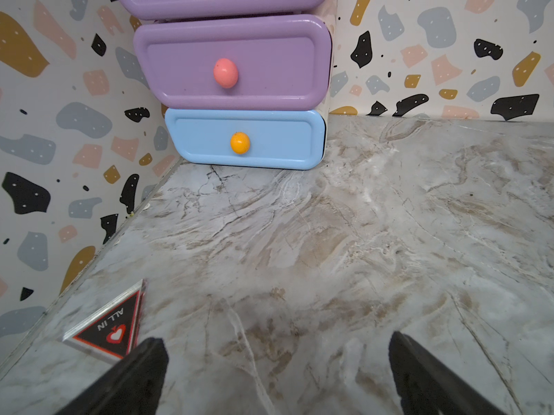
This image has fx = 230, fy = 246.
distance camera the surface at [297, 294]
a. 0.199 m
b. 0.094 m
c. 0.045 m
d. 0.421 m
a
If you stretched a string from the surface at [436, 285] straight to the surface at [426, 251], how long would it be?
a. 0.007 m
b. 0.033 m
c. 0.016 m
b
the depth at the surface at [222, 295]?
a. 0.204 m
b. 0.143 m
a
